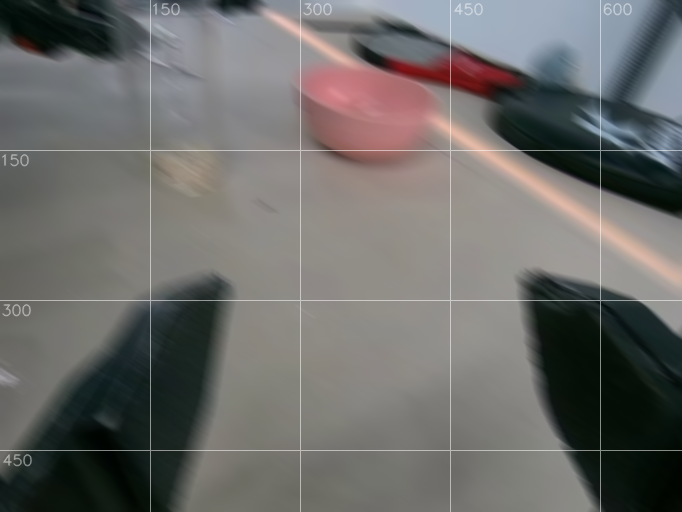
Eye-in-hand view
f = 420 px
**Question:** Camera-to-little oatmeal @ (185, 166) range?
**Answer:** Approx. 13.0in.

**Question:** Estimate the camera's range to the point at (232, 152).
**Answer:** Approx. 15.3in.

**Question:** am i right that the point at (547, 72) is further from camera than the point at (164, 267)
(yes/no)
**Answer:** Yes.

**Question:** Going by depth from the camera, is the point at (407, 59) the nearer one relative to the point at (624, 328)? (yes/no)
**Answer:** No.

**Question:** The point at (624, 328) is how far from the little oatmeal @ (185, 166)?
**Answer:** Approx. 12.7in.

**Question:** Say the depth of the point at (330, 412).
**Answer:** Approx. 7.8in.

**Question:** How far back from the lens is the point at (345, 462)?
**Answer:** Approx. 7.0in.

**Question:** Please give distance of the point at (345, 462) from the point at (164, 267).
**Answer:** Approx. 6.5in.

